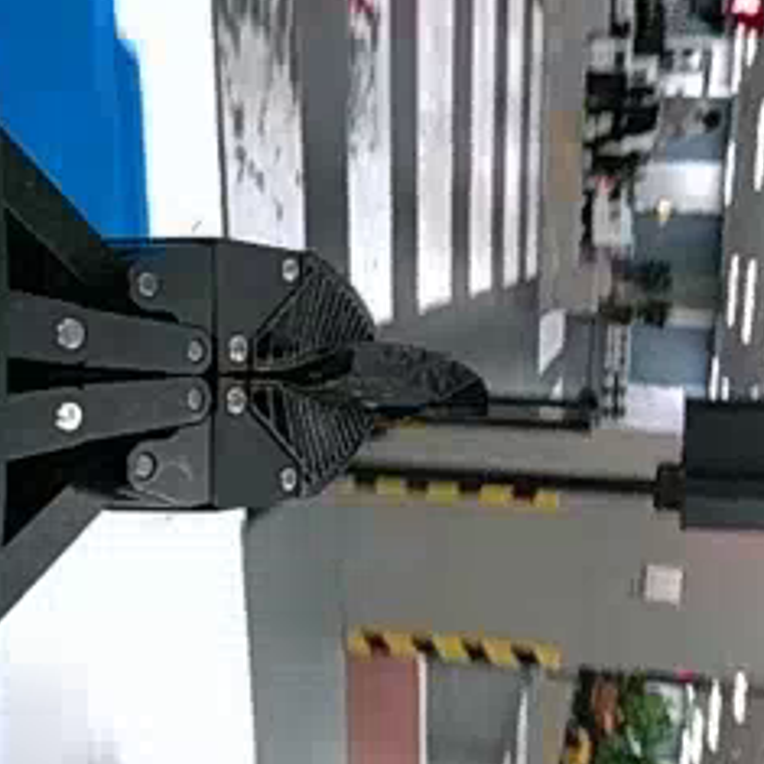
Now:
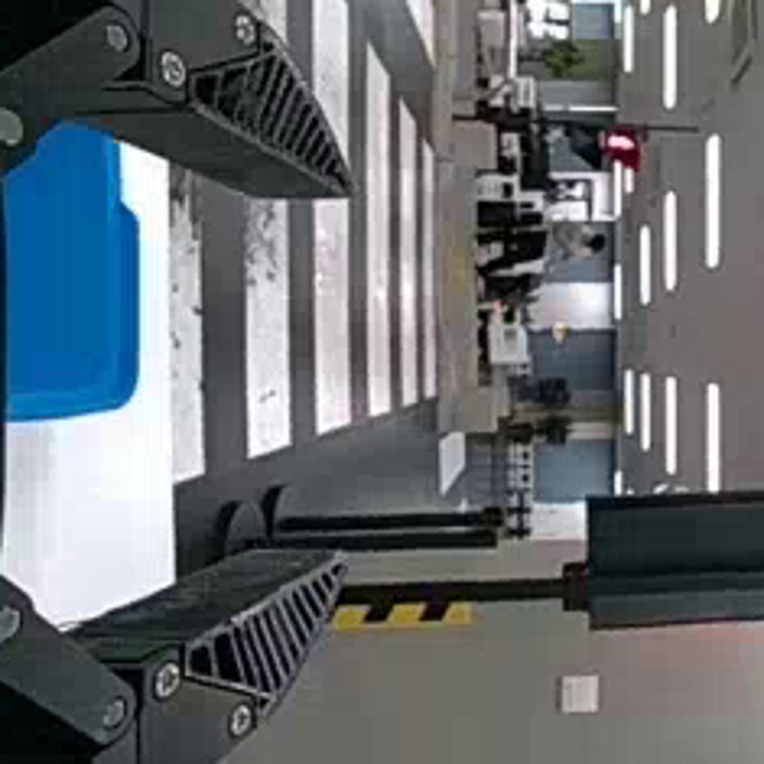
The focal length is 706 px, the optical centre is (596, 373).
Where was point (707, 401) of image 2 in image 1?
out of view
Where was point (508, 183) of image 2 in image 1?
[621, 50]
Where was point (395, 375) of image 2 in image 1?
[496, 253]
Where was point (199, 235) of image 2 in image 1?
[300, 99]
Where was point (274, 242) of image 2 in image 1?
[376, 107]
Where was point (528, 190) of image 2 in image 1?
[641, 56]
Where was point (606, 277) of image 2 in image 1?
[718, 157]
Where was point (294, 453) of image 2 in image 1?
[395, 329]
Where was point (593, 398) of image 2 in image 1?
[695, 283]
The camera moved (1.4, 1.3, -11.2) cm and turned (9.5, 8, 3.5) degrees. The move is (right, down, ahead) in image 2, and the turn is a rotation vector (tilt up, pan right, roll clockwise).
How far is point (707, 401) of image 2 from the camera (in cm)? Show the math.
In image 1: out of view, so can't triangulate
Depth by eye ≈ 687.9 cm
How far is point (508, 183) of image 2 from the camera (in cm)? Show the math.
In image 1: (621, 50)
Lens distortion: small
Corrected for the turn = (621, 50) rotated by (-9.5, -8, -3.5) degrees = (508, 183)
Disparity in x = 508 - 508 = 0 px, too small to triangulate
Depth by eye ≈ 812.3 cm
